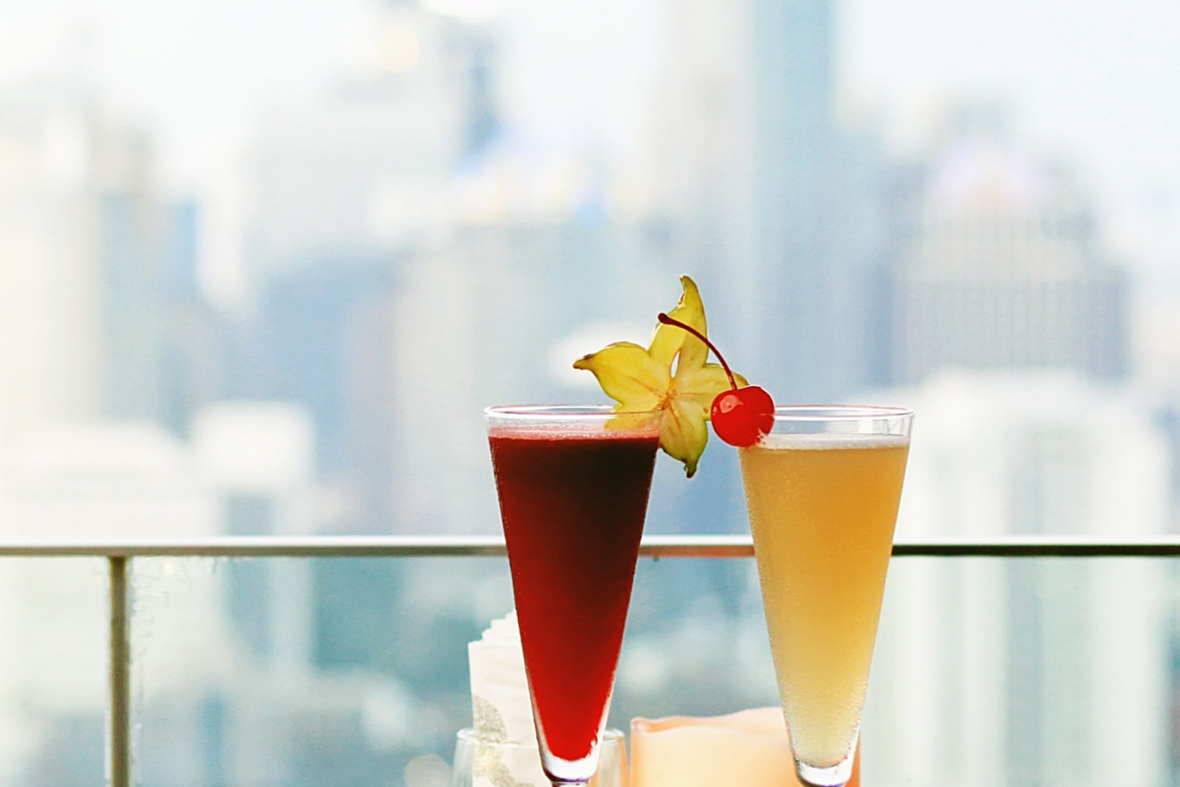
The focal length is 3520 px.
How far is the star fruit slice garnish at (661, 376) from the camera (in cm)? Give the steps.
Edges: (595, 352), (693, 476)
True size ≈ 5.7 cm
Size in the image = √((693 - 595)² + (476 - 352)²) = 158 px
Depth = focal length · true size / size in the image = 3520 · 5.7 / 158 = 127.0 cm
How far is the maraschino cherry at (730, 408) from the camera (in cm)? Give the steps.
Edges: (673, 318), (739, 447)
True size ≈ 5.2 cm
Size in the image = √((739 - 673)² + (447 - 318)²) = 145 px
Depth = focal length · true size / size in the image = 3520 · 5.2 / 145 = 126.2 cm
